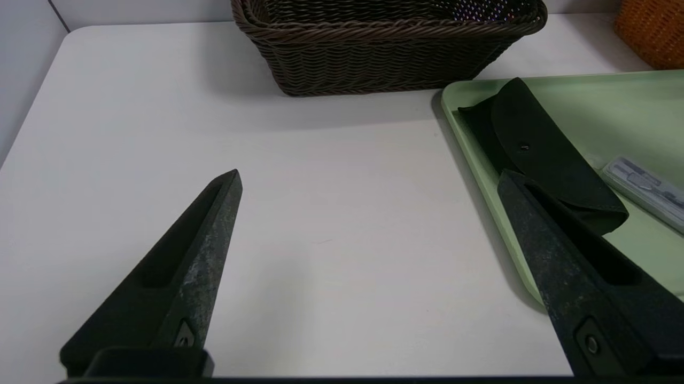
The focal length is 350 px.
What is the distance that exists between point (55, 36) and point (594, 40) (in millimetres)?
712

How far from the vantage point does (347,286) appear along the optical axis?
0.867ft

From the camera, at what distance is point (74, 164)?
1.028 ft

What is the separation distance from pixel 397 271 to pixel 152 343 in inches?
9.05

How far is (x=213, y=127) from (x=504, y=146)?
0.282 metres

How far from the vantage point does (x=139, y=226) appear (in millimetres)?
282

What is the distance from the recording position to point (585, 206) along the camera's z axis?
27.4 centimetres

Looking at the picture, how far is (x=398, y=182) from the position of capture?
0.323 meters

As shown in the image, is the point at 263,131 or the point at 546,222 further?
the point at 263,131

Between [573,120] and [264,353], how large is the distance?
0.396m

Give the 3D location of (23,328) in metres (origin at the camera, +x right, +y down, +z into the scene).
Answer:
(-0.217, 0.095, 0.235)

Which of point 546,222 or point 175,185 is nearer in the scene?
point 546,222

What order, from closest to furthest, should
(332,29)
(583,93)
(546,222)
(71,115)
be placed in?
(546,222) < (332,29) < (71,115) < (583,93)

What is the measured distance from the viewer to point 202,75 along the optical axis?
1.285 feet

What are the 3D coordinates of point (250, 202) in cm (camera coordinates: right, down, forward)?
(-7.7, 1.1, 30.1)

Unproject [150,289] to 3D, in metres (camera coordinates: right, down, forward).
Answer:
(-0.040, 0.021, 0.072)

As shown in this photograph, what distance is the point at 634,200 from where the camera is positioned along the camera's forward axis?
32.3 centimetres

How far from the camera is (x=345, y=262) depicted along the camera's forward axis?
0.903 ft

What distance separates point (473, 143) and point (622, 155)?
148 millimetres

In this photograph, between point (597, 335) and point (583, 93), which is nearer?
point (597, 335)

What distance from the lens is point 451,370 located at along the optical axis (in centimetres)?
23.6

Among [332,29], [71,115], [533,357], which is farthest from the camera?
[71,115]

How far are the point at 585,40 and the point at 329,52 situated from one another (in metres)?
0.408
